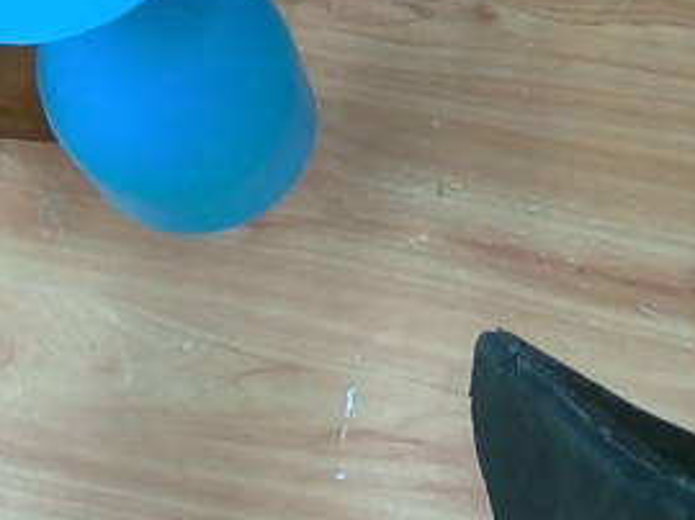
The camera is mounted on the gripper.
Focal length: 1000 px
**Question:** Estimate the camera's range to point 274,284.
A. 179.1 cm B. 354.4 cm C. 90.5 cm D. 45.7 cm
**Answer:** D.

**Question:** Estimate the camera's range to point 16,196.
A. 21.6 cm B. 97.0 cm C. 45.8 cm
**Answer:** C.

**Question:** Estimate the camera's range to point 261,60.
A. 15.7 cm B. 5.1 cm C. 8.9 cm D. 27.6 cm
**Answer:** D.

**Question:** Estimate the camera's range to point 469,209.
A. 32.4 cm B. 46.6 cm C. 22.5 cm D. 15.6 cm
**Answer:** B.

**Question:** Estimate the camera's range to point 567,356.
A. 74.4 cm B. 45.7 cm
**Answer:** B.

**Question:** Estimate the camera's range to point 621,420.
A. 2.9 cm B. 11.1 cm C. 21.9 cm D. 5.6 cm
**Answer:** B.

